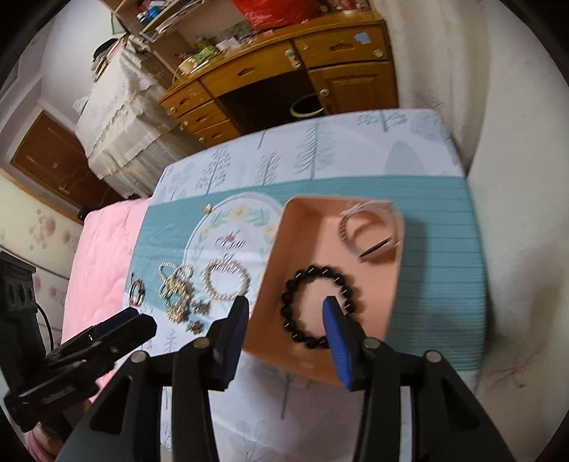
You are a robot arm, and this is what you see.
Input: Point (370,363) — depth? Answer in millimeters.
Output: 69 mm
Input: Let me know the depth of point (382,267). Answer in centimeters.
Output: 21.3 cm
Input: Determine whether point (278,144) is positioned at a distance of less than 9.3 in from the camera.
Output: No
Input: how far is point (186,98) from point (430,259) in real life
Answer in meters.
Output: 1.236 m
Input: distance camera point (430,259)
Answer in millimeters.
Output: 196 mm
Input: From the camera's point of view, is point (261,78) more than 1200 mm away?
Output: No
